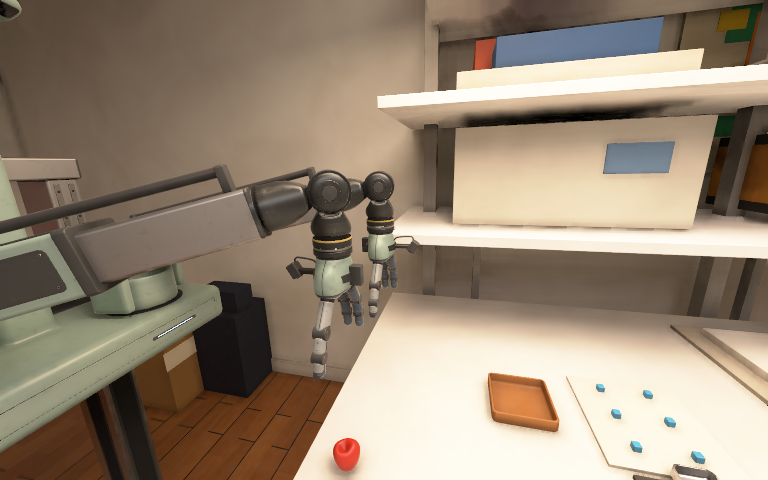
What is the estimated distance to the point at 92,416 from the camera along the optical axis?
83.3 cm

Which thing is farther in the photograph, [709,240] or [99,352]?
[709,240]

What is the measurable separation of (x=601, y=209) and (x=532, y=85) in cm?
41.3

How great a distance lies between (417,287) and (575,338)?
0.743m

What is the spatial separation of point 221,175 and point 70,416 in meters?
2.148

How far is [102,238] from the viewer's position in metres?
0.367

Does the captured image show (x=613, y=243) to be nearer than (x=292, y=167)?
Yes

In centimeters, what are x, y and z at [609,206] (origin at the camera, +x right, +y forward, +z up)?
(63.3, 84.2, 9.4)

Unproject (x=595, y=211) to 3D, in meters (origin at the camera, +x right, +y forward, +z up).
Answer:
(0.602, 0.854, 0.081)

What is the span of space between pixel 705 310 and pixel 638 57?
94.8cm

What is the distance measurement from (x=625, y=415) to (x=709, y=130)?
2.365ft

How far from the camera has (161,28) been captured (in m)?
1.536

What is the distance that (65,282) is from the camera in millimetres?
364

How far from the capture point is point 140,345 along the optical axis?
2.003 feet

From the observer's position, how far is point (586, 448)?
0.580 meters

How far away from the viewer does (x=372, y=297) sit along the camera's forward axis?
0.607m

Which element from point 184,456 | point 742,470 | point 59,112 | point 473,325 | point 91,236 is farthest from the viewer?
point 59,112

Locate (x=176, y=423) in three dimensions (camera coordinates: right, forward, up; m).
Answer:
(-1.063, 1.537, -0.940)

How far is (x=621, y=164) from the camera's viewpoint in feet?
2.649

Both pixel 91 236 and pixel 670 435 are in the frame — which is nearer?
pixel 91 236

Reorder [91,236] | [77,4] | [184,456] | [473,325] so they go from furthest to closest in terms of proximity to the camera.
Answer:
[77,4]
[184,456]
[473,325]
[91,236]

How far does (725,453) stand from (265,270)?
1.796 meters

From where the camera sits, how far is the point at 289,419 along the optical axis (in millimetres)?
1543
